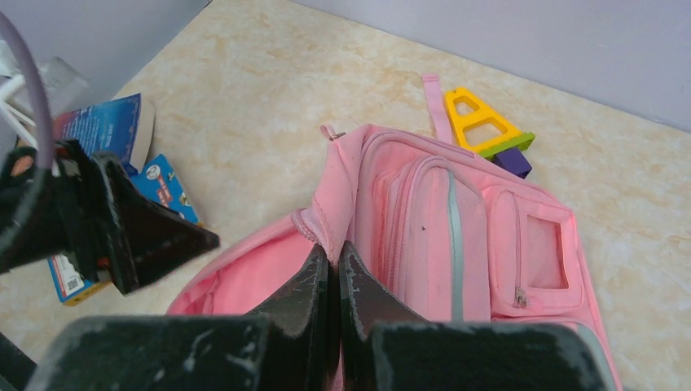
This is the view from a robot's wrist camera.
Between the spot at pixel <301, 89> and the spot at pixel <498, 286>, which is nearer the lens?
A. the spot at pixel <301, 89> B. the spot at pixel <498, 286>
B
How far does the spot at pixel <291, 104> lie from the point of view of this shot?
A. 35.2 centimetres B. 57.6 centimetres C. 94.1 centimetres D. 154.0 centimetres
B
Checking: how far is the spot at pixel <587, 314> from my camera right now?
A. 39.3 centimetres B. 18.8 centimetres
A
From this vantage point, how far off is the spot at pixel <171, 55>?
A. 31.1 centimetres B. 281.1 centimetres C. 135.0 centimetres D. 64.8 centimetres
D
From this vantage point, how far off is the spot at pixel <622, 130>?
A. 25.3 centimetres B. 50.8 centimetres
B
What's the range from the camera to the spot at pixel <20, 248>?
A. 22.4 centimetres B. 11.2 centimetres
A
